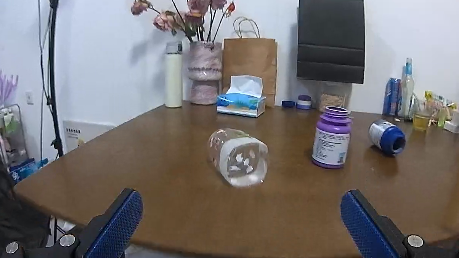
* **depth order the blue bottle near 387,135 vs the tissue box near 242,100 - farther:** the tissue box
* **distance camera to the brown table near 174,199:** 27.7 centimetres
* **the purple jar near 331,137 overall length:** 10.5 centimetres
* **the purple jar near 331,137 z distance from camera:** 36.6 centimetres
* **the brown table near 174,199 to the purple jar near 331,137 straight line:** 25.9 centimetres
